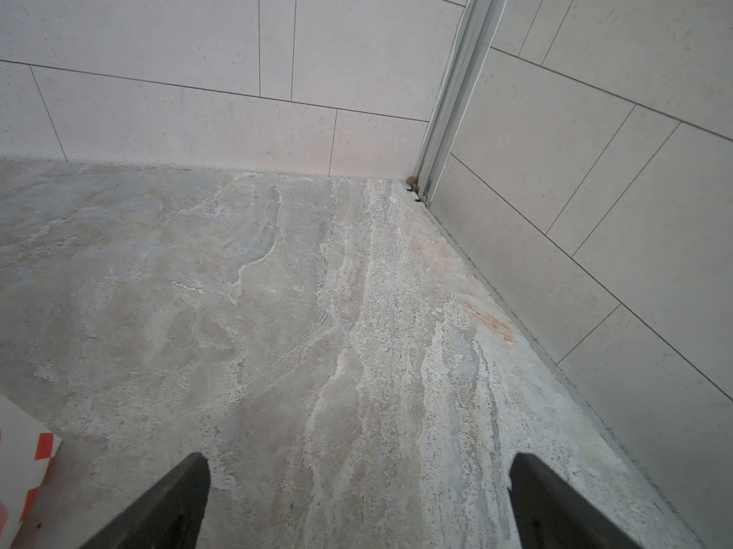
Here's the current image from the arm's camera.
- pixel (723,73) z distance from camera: 21.0 centimeters
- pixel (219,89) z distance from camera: 35.7 centimeters
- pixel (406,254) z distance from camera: 33.9 centimeters
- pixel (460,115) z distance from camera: 43.1 centimeters
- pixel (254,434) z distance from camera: 17.1 centimeters
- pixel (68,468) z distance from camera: 13.9 centimeters
